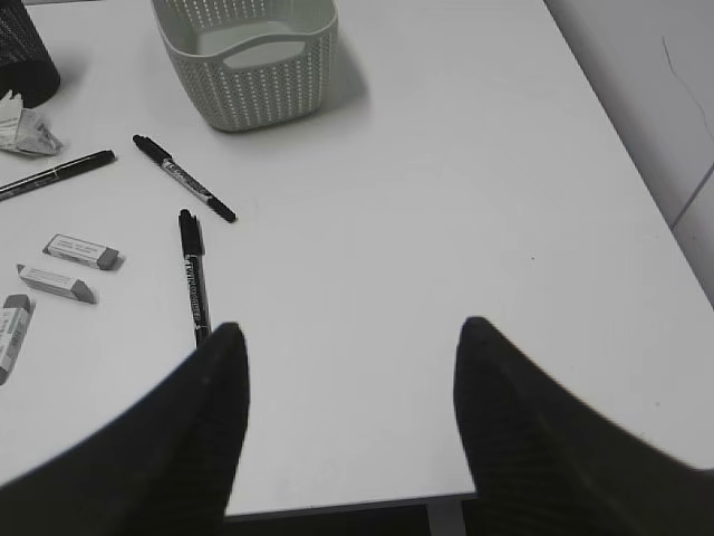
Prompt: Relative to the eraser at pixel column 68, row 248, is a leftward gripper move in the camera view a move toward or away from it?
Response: Toward

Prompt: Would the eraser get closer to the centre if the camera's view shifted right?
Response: No

